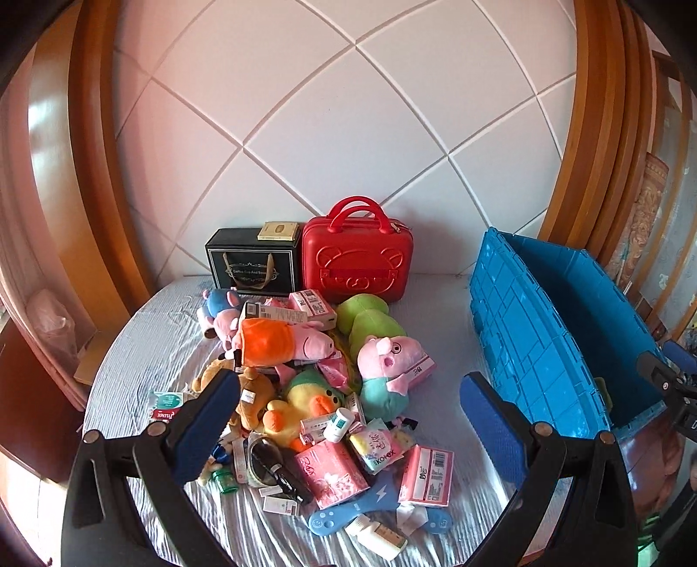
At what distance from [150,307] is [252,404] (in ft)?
1.97

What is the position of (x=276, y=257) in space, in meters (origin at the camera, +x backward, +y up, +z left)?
(-0.714, 0.103, 0.197)

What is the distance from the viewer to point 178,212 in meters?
0.72

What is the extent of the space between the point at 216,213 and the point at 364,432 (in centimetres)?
73.9

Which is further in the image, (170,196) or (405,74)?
(170,196)

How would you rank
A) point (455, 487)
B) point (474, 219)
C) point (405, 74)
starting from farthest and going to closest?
1. point (474, 219)
2. point (405, 74)
3. point (455, 487)

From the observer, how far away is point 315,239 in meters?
0.66

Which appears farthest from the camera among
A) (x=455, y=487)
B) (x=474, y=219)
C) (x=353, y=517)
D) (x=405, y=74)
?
(x=474, y=219)

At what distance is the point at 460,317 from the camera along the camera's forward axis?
788mm

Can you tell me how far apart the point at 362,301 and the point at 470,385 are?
569 millimetres

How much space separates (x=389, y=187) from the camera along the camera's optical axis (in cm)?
75.0

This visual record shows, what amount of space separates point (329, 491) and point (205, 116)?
0.92 m

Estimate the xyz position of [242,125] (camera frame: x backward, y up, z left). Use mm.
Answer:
(-588, 467, 291)

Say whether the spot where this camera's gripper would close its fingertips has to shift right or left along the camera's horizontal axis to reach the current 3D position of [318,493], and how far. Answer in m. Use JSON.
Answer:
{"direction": "left", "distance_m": 0.050}

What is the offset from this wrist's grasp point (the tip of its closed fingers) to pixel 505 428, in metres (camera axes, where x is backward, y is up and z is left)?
(0.062, -0.008, -0.051)

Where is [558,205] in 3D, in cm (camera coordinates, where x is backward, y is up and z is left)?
(-68.0, 31.2, -72.8)

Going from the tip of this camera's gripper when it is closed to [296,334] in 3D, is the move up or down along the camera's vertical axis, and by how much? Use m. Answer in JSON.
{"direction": "down", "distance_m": 0.039}

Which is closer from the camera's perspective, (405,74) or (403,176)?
(405,74)

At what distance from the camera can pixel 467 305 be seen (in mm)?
834

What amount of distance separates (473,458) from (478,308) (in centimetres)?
37.7

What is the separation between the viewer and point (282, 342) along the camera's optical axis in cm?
47.1

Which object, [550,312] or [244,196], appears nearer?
[550,312]

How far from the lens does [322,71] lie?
0.51 m

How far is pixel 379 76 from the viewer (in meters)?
0.53

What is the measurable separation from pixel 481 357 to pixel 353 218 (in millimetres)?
524

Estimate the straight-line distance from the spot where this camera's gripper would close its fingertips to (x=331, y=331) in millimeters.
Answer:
544

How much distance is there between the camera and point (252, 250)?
700 millimetres
